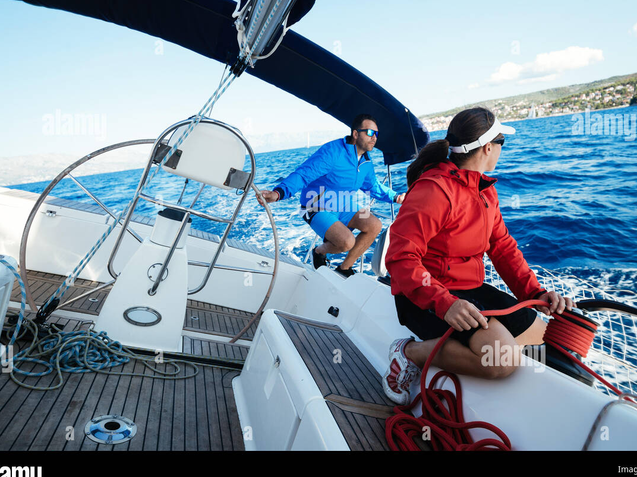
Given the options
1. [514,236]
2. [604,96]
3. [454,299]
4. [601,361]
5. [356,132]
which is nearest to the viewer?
[454,299]

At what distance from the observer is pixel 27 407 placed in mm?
1508

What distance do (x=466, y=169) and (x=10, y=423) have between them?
5.25 ft

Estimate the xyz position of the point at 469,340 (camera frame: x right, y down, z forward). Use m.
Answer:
(0.41, 0.27, 1.22)

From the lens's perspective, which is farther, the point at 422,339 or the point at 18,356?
the point at 18,356

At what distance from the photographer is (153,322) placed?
2.08 meters

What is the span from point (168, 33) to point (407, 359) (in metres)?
2.30

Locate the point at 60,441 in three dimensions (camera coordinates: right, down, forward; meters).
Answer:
(-0.75, 0.59, 1.38)

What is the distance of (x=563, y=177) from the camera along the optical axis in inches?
310

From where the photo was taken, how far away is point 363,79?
3.03 meters

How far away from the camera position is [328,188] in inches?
117

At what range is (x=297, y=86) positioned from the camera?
118 inches

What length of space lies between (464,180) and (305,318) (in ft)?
3.44

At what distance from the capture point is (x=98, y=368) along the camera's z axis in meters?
1.80

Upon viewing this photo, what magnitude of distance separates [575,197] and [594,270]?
2.72 metres

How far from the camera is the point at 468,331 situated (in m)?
1.23

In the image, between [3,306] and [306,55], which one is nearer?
[3,306]

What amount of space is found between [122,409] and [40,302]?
1.44 m

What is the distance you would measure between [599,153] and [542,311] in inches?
408

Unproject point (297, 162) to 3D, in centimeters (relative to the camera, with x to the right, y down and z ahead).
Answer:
(-85, -313, 1881)

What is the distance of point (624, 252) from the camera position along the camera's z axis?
4679 mm

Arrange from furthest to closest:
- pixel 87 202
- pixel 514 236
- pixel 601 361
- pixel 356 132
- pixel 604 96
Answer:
pixel 604 96
pixel 514 236
pixel 87 202
pixel 356 132
pixel 601 361

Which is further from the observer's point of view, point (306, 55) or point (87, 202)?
point (87, 202)
